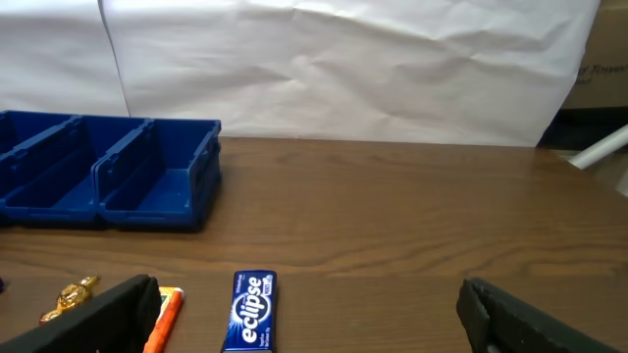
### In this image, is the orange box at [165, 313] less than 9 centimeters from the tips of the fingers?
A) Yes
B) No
A

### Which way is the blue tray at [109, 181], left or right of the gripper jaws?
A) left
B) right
A

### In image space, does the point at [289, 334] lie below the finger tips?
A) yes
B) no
A

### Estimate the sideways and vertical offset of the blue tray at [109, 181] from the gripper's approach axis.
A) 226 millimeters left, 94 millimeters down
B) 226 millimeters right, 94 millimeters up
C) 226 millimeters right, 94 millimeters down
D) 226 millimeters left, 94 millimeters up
A

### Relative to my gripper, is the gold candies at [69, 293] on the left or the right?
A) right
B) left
B

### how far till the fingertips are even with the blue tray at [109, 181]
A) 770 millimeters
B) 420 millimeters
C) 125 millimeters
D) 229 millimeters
D

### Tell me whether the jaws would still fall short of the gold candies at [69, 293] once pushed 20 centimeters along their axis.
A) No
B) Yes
A

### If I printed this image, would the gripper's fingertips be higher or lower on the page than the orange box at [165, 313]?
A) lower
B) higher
B

